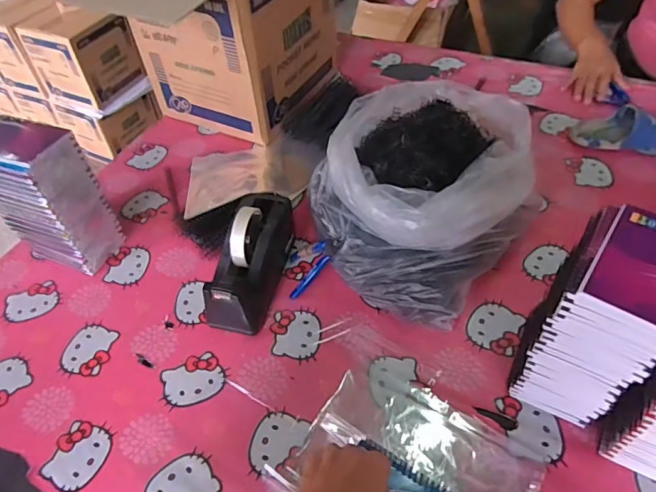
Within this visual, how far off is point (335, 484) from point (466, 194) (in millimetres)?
384

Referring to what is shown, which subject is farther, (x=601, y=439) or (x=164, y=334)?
(x=164, y=334)

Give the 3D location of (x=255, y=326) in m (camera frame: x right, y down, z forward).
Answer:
(-0.106, 0.119, 0.672)

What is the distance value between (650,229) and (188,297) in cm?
60.1

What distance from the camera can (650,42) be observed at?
1140 mm

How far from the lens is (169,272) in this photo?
2.519 ft

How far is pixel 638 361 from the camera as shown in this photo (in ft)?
1.385

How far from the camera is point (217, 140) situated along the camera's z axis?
102.1 cm

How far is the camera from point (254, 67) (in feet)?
2.869

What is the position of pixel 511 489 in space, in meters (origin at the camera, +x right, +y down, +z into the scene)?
(0.208, 0.276, 0.518)

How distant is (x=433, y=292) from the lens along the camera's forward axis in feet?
2.103

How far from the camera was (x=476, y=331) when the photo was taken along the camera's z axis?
2.171ft

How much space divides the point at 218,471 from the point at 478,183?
488 millimetres

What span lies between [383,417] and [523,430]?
6.69 inches

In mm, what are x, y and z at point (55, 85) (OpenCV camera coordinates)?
(-1293, -758, 2214)

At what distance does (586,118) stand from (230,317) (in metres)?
0.835

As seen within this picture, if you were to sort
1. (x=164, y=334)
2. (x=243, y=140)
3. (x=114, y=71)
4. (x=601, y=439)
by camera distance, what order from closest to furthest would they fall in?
(x=601, y=439)
(x=164, y=334)
(x=243, y=140)
(x=114, y=71)

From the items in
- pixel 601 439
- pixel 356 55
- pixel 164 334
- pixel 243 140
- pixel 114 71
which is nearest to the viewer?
pixel 601 439

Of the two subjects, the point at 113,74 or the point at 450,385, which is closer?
the point at 450,385

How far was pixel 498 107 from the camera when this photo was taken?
78.4 centimetres

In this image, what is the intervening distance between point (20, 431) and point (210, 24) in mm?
710

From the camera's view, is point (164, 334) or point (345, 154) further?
point (164, 334)

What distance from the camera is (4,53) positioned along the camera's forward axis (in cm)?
223.1
